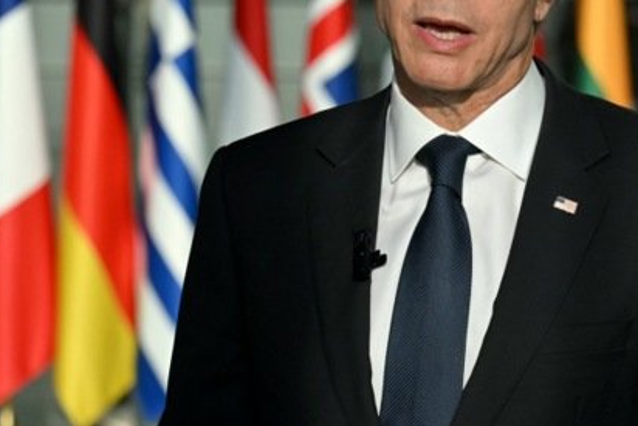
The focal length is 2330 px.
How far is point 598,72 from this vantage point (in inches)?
458

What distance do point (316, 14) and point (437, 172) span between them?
375 inches

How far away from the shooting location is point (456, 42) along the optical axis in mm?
2061

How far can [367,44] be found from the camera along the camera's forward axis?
12947 mm

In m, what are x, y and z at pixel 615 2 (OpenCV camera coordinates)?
(1.47, -1.05, 11.55)

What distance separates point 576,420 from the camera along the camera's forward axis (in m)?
2.02

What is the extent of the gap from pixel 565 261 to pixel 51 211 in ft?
32.6

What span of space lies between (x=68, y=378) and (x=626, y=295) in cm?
987

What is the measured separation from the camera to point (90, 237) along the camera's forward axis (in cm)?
1174

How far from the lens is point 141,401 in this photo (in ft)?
38.4

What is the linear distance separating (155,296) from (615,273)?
951 centimetres

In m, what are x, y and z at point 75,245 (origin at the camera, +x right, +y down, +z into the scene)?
(-1.22, 0.16, 11.75)

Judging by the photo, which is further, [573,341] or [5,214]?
[5,214]

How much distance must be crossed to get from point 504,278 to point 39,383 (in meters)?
11.1

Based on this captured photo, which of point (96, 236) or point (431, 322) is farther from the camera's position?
point (96, 236)

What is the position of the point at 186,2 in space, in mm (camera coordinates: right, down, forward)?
(-657, -1047, 11697)

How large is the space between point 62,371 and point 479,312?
986cm

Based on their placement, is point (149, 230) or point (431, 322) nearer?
point (431, 322)

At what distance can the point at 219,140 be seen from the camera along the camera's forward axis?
39.7ft

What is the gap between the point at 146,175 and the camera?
38.5 feet

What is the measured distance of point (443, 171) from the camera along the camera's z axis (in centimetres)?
212
